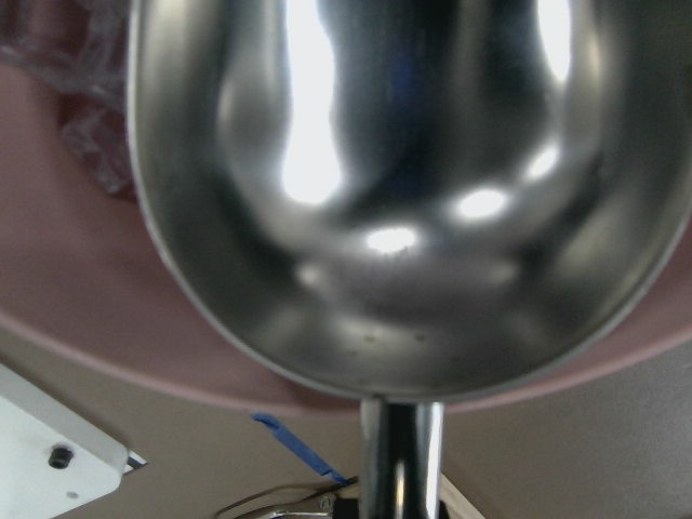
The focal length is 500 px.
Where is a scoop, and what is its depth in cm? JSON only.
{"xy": [412, 199], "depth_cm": 11.1}
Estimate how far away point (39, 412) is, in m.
0.25
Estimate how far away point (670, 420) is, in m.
0.28
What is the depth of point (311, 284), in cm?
10.8
